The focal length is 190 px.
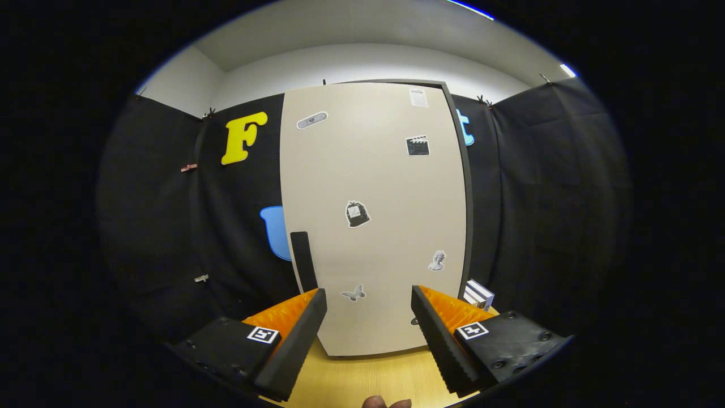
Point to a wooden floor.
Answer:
(368, 377)

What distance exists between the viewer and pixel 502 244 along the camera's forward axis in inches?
36.63

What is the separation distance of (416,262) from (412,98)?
0.350 m

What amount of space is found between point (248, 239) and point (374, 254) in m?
0.662

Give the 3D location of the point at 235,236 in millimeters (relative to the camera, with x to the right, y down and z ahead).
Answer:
(-579, 124, 661)

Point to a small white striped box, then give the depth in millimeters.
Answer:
(478, 294), 497 millimeters

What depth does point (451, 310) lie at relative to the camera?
0.096 m

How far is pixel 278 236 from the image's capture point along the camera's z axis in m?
0.664

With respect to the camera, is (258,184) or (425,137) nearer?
(425,137)

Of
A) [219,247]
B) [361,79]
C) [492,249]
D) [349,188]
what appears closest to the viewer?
[349,188]

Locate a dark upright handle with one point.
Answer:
(303, 261)

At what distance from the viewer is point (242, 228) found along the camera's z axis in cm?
67.9

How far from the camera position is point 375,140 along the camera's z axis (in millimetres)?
281

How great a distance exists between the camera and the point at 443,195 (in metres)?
0.305

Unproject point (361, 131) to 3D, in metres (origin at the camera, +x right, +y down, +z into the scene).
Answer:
(-0.010, -0.149, 0.276)

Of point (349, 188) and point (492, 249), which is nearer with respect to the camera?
point (349, 188)

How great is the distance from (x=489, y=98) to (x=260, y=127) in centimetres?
143.2

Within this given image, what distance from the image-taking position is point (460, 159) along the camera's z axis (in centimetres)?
30.4

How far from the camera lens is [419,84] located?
30.6cm

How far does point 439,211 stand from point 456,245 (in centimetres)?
8.6
